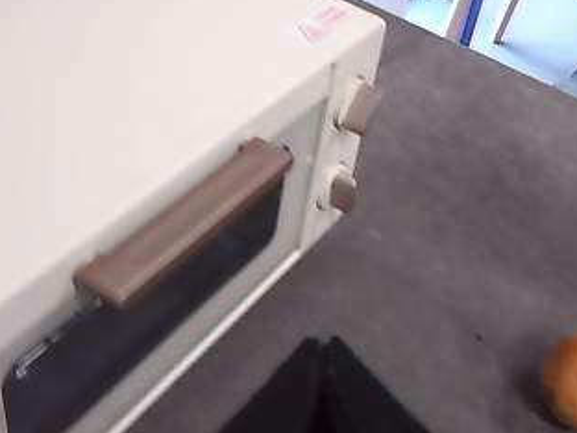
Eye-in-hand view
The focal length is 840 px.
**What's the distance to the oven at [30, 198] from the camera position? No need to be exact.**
The distance between the camera and the oven at [30, 198] comes out to 0.38 m.

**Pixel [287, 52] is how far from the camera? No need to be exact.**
From where the picture was taken, pixel [287, 52] is about 0.49 m away.

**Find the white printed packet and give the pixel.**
I can't answer that: there isn't a white printed packet in the photo.

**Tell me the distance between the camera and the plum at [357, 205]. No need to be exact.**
The camera can't see the plum from here.

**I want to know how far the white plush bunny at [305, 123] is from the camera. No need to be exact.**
This image doesn't seem to have a white plush bunny in it.

